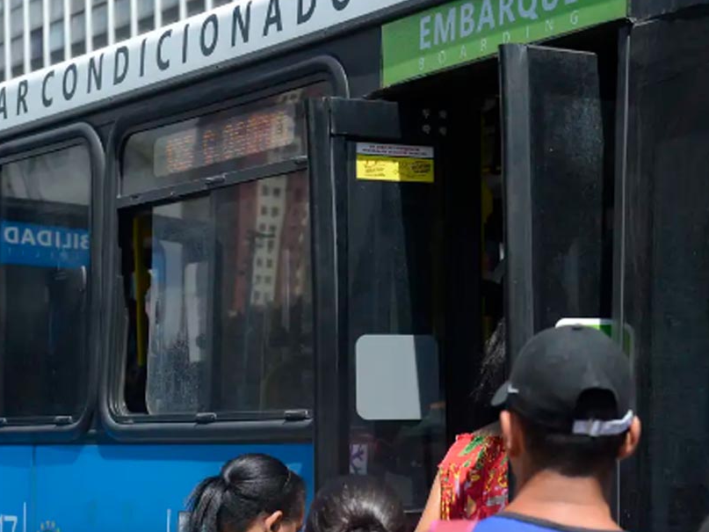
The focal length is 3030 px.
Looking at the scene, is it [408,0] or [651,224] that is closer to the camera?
[651,224]

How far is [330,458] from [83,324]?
279cm

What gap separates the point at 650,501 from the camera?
597 centimetres

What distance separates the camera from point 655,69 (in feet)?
20.3

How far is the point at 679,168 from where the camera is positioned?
20.0 feet

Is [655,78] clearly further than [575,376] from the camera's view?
Yes

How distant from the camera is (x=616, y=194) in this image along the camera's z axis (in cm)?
621

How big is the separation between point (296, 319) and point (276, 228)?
33cm

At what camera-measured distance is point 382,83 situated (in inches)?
306

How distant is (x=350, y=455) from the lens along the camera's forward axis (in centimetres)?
725

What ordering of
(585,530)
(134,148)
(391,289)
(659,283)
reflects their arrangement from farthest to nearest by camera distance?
(134,148) > (391,289) > (659,283) > (585,530)

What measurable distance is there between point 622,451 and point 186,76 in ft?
17.1

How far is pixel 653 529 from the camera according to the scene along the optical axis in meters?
5.95

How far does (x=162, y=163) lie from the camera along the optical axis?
9.30 metres

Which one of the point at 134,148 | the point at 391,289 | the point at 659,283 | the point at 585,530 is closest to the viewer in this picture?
the point at 585,530

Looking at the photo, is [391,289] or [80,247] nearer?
[391,289]

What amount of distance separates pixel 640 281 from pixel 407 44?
172 cm

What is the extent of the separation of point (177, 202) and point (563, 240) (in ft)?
9.55

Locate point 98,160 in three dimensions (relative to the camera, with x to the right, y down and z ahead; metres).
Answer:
(-0.82, -0.34, 9.75)

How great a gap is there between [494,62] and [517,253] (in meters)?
1.02

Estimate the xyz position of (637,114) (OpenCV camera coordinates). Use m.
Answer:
(0.58, -0.31, 6.20)

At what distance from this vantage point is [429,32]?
7.50 m

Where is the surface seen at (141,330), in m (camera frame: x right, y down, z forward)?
(-0.67, 0.20, 9.49)
